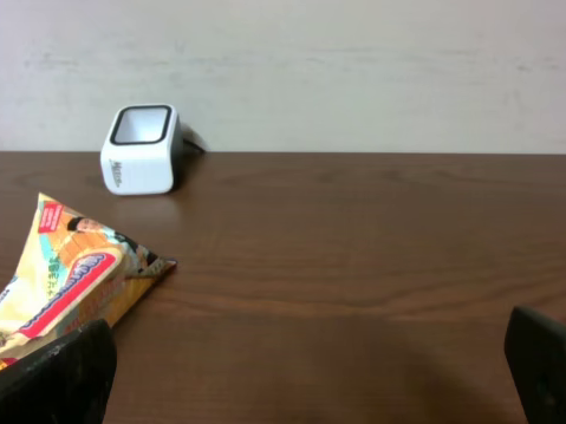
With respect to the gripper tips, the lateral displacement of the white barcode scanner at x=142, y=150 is 7.8 in left.
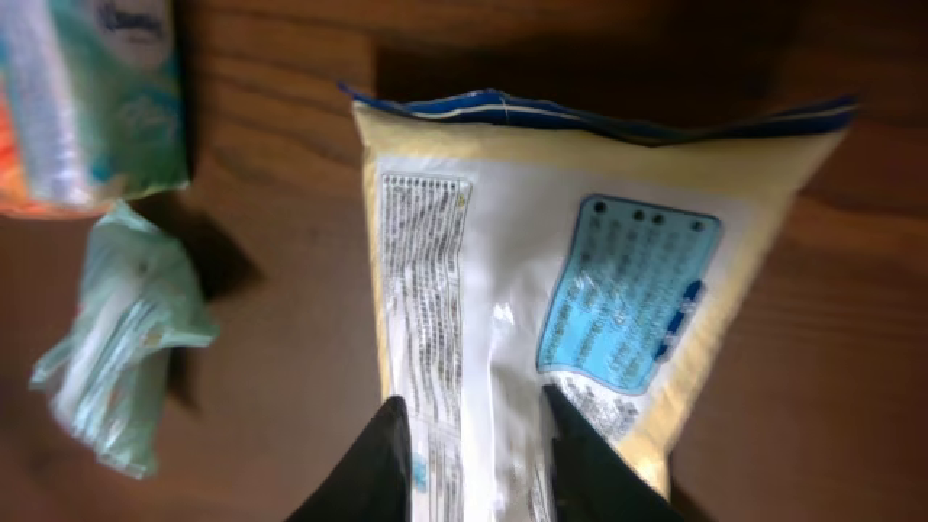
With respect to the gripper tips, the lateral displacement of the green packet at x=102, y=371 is 5.9 in left.
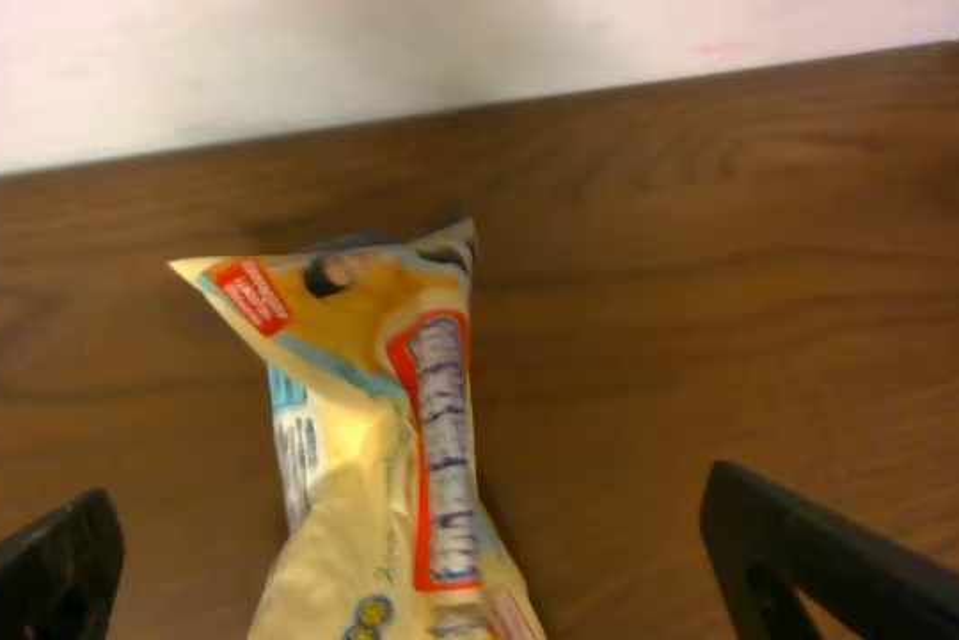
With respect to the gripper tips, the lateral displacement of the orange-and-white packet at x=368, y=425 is 0.4 in left.
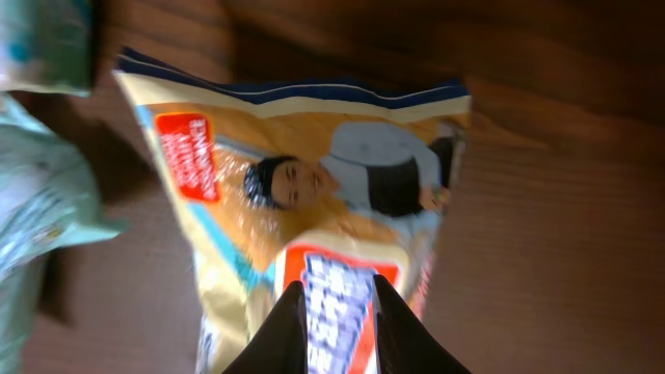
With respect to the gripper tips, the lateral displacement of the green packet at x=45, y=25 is 3.9 in left.
